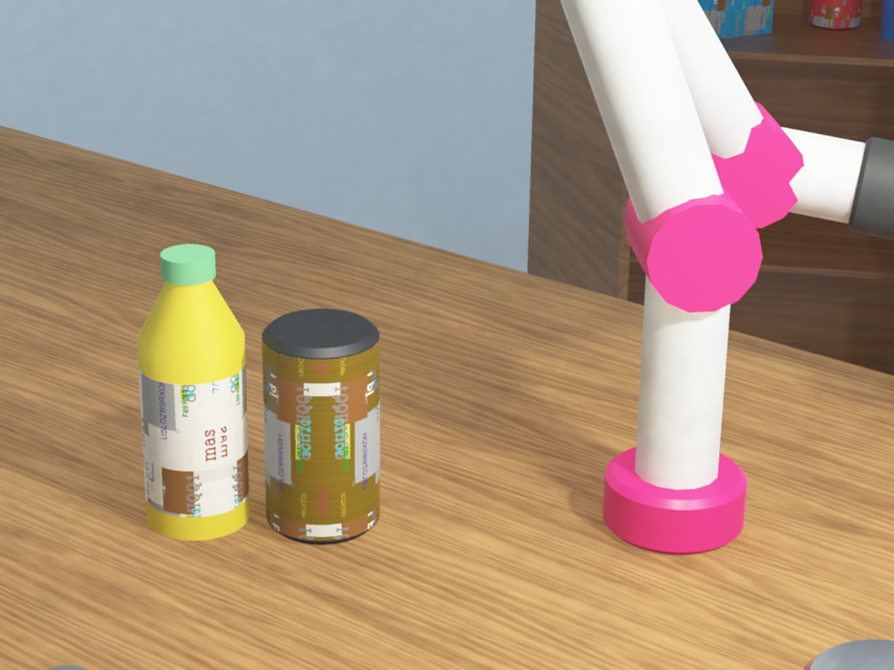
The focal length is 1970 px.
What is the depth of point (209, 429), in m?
1.10
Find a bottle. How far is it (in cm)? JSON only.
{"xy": [193, 403], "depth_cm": 109.2}
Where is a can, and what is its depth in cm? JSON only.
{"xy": [322, 425], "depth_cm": 108.9}
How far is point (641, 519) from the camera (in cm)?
111.1
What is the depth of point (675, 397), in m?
1.09
